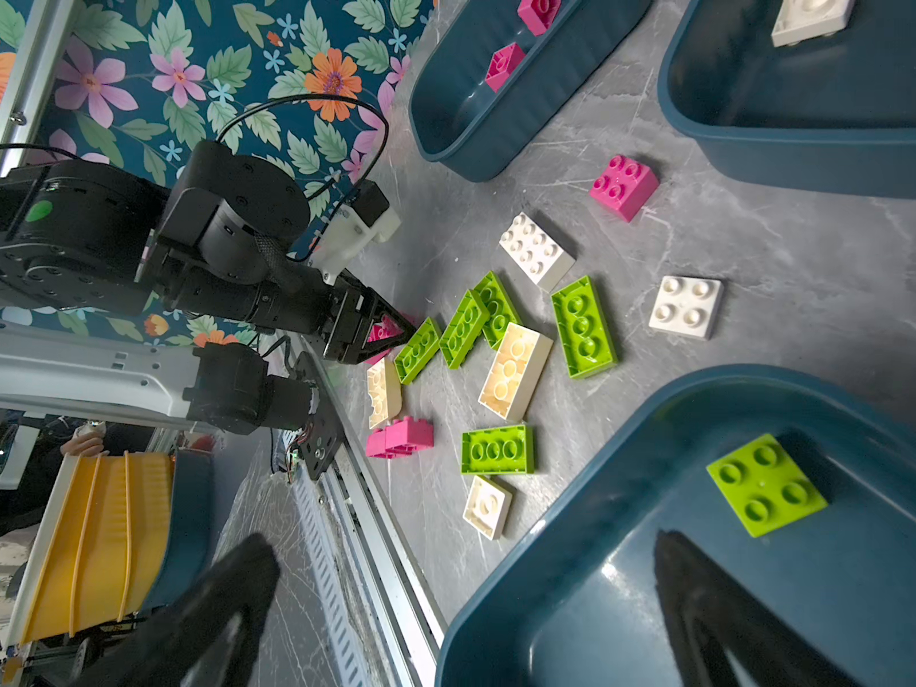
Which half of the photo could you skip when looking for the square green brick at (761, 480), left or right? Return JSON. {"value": "left"}
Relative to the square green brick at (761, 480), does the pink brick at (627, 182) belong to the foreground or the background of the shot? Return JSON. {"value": "the background"}
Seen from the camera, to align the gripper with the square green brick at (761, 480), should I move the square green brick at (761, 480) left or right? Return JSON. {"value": "left"}
